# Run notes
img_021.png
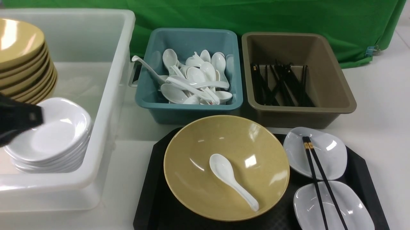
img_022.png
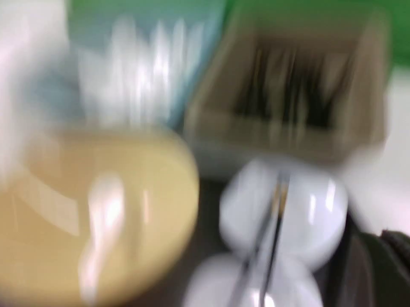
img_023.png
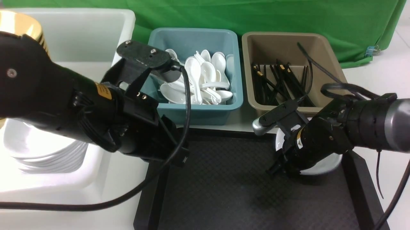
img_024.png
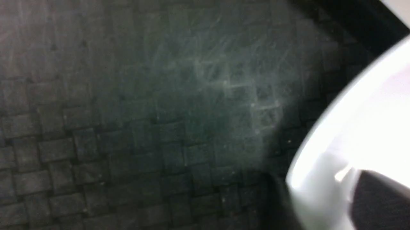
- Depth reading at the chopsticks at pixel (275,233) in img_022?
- Roughly 38.9 centimetres from the viewpoint.
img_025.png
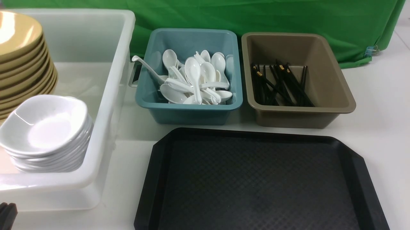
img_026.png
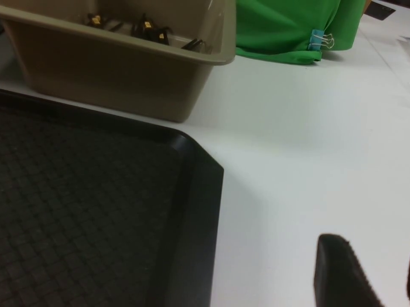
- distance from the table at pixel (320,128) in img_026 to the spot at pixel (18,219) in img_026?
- Roughly 35.1 centimetres.
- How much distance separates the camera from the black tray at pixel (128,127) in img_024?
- 10.7 centimetres, roughly.
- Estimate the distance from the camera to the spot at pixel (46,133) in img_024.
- Around 10.3 centimetres.
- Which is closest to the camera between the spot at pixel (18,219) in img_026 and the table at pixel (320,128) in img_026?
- the spot at pixel (18,219) in img_026
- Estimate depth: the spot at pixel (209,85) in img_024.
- 11.0 centimetres, roughly.
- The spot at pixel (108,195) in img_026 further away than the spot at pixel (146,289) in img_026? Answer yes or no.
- Yes.
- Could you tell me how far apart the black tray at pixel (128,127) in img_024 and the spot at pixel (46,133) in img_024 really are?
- That's roughly 2.8 centimetres.
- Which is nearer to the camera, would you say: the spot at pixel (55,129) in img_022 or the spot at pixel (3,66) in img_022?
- Pretty sure it's the spot at pixel (55,129) in img_022.
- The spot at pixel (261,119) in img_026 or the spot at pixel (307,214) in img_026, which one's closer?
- Pretty sure it's the spot at pixel (307,214) in img_026.
